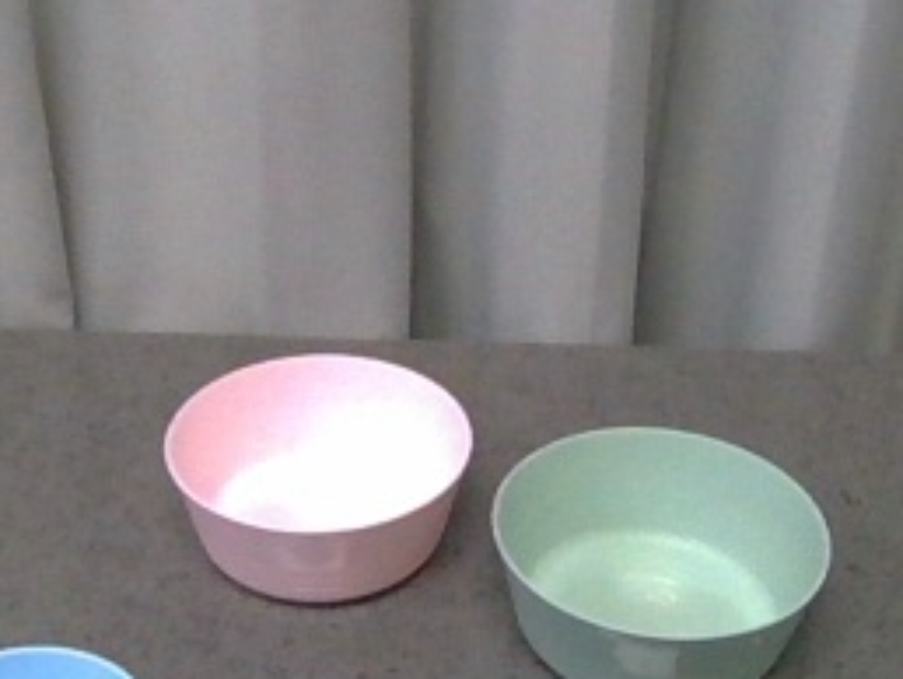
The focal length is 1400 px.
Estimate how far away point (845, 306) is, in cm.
70.8
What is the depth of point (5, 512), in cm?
58.5
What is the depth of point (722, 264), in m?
0.714
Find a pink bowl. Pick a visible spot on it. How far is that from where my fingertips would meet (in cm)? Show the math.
Where the fingertips would meet: at (489, 655), depth ≈ 10.0 cm
Pink bowl: at (313, 463), depth ≈ 60.2 cm
Ahead = object depth - fingertip depth = 60.2 - 10.0 = 50.2 cm
Right of the fingertips ≈ -3.7 cm
Down from the fingertips ≈ 3.0 cm
Straight-line distance = √(ahead² + right² + down²) = √(50.2² + (-3.7)² + 3.0²) = 50.4 cm
